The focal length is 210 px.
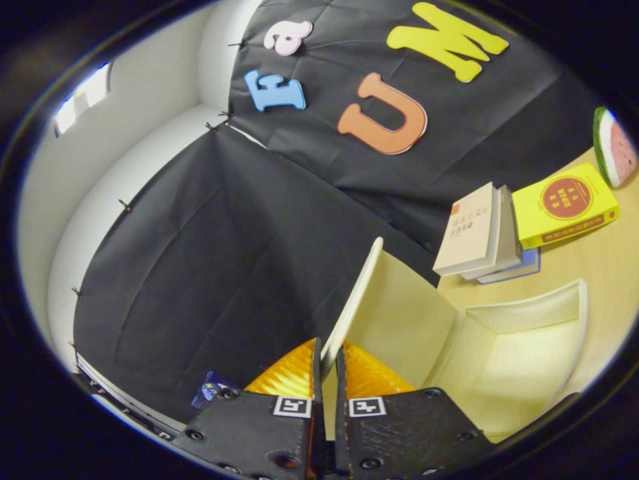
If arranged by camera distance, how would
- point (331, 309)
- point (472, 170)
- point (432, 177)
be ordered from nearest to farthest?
point (472, 170) < point (432, 177) < point (331, 309)

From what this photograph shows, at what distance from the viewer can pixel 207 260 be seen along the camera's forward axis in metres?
0.88

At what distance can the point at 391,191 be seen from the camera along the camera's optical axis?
33.84 inches

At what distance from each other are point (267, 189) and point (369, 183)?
1.611ft

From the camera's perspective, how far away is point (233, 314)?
829mm

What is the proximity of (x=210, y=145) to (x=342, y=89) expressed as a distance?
884 millimetres

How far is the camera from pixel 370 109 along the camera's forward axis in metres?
0.64

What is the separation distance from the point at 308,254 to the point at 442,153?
72.3cm

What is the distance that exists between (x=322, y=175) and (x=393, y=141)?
42.8 cm

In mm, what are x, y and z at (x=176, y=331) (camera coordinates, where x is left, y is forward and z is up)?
(660, 713, -462)

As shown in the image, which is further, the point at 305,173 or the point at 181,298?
the point at 305,173

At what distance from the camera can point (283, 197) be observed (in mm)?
1005

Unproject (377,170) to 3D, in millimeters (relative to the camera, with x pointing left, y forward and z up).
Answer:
(-240, 838, 338)

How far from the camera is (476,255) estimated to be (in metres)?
0.37

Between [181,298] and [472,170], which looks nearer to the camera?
[472,170]

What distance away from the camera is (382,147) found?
29.46 inches

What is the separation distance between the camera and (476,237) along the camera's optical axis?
0.40 meters
